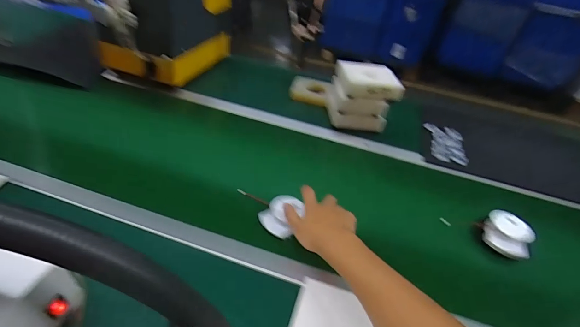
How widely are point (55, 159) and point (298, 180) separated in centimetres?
64.9

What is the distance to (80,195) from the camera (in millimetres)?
596

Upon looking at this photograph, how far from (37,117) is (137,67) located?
0.282 meters

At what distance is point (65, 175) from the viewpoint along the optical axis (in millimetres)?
797

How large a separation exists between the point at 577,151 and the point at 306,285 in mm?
848

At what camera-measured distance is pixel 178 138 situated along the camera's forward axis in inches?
37.94

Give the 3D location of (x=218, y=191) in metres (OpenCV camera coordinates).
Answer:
(-0.221, 0.087, 0.992)

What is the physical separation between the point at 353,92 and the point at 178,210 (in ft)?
1.926

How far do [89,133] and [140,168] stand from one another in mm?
153

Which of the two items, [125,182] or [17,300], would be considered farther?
[125,182]

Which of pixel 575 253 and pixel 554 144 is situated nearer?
pixel 575 253

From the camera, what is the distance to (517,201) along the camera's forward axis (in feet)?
3.214

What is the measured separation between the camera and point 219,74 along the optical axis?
3.639 ft

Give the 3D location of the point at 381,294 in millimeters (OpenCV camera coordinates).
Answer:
(103, 150, 376)

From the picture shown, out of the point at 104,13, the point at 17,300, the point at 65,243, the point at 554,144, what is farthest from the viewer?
the point at 554,144

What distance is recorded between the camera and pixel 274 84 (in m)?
1.100

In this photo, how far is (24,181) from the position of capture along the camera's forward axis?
60.4 cm

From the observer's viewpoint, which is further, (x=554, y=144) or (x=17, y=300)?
(x=554, y=144)

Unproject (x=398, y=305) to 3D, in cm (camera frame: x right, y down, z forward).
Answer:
(11.6, 15.4, 35.6)

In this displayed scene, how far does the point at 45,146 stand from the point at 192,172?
1.220 feet

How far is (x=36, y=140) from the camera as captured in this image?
799 millimetres

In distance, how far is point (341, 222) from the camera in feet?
1.645

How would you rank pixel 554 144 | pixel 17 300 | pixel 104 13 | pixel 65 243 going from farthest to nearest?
pixel 554 144
pixel 104 13
pixel 17 300
pixel 65 243
